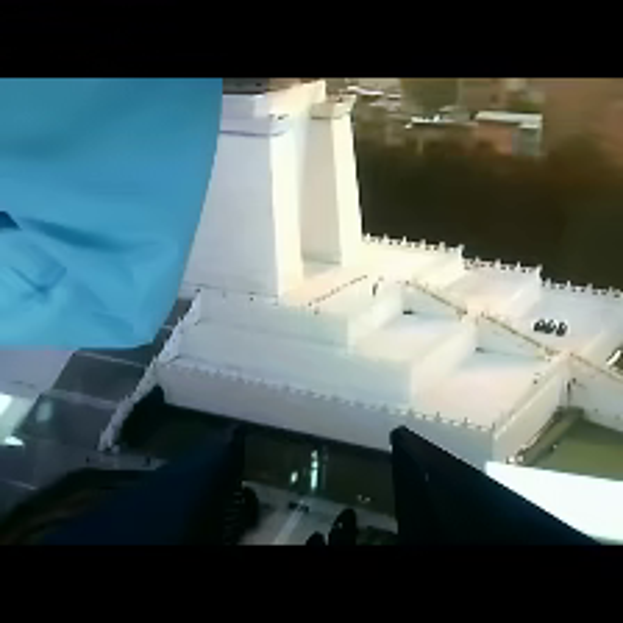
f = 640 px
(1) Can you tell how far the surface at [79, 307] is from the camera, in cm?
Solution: 34.7 cm
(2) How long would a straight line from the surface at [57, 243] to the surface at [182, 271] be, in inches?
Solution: 2.5 in
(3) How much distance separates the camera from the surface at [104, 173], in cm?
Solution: 30.8 cm
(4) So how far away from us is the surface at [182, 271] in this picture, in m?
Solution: 0.334 m
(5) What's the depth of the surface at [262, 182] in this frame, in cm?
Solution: 36.8 cm
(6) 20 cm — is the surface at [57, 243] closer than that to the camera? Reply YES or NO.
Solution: NO
